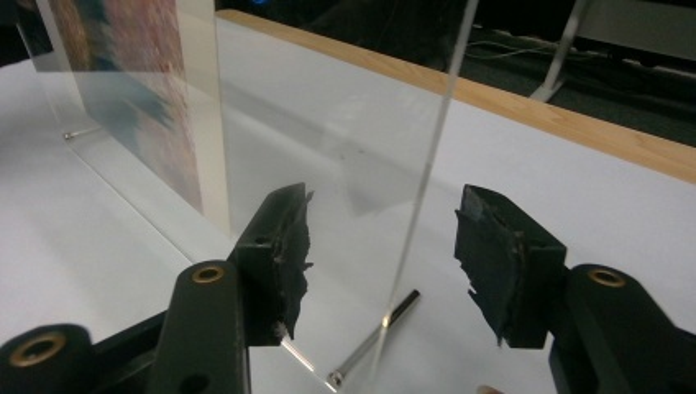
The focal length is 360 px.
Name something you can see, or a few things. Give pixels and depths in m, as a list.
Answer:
- steel pins [373, 340]: 0.187 m

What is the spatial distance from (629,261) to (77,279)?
338mm

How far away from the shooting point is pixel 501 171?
0.277 meters

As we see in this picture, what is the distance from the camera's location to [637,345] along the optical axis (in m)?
0.052

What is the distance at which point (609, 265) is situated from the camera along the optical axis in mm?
214

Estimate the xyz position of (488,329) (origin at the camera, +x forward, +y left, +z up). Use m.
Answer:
(0.189, -0.075, -0.071)

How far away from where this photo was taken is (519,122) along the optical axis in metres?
0.356

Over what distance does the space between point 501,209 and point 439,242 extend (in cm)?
15.0

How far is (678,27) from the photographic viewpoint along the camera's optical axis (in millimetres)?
1231

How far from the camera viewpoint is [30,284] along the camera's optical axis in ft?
0.709

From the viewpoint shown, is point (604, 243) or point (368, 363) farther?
point (604, 243)

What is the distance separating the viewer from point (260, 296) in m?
0.075

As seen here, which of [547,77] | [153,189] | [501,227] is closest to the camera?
[501,227]

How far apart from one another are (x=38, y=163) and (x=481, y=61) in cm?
185.8

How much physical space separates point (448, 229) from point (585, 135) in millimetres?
205

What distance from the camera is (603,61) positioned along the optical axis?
167.3 cm

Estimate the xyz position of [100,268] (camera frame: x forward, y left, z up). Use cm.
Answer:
(22.4, 15.6, -4.5)

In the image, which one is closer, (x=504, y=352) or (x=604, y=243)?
(x=504, y=352)
